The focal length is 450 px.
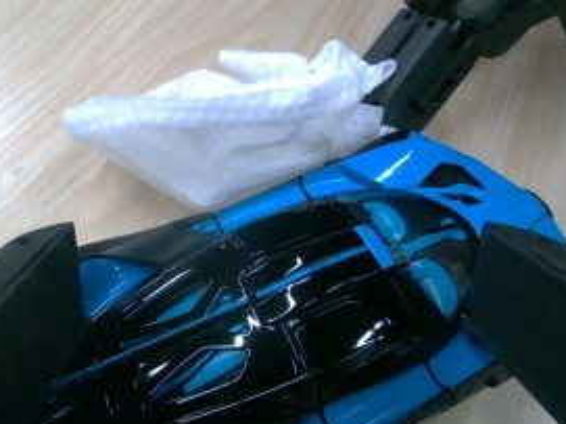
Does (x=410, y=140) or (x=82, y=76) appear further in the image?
(x=82, y=76)

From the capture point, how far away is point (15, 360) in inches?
2.34

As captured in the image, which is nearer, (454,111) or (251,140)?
(251,140)

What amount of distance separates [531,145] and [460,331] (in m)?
0.100

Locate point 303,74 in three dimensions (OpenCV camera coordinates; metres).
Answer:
(0.006, -0.040, 0.133)

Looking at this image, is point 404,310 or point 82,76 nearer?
point 404,310

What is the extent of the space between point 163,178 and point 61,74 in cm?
8.6

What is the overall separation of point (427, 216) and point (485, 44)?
0.058 meters

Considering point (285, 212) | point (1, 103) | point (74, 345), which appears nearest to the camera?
point (74, 345)

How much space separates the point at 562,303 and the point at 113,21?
0.651 feet

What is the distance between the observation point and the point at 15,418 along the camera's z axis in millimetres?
59

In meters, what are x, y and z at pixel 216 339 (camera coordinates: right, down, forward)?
(-0.013, 0.024, 0.085)

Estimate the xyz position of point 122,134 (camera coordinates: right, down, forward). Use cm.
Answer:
(-4.3, -2.1, 11.7)

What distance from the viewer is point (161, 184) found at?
0.128 meters

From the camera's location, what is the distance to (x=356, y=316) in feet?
0.301

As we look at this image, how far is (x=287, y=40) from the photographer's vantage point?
0.642 ft

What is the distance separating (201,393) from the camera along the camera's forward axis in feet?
0.266

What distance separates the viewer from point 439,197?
4.64 inches

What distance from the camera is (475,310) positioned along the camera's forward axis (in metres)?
0.087

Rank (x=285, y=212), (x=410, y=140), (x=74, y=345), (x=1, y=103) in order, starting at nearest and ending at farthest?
(x=74, y=345), (x=285, y=212), (x=410, y=140), (x=1, y=103)

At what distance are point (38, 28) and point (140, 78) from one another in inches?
2.43

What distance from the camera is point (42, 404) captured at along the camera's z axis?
71mm

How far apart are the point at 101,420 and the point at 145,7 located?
187mm
